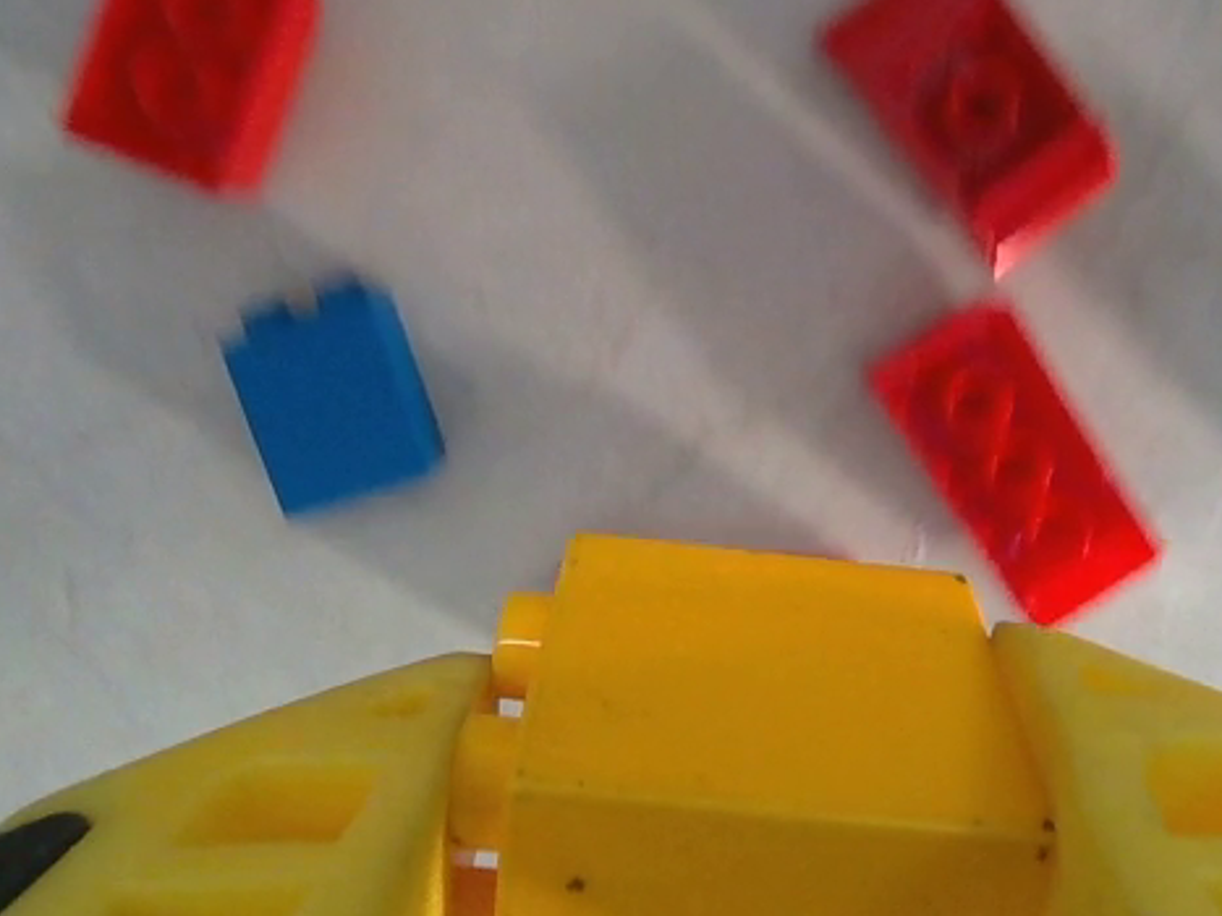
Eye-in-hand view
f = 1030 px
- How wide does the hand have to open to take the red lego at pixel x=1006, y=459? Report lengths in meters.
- I'd say 0.031 meters.
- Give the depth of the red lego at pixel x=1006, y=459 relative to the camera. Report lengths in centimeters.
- 20.7 centimeters.
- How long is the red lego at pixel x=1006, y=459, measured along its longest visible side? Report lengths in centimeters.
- It's about 6.6 centimeters long.
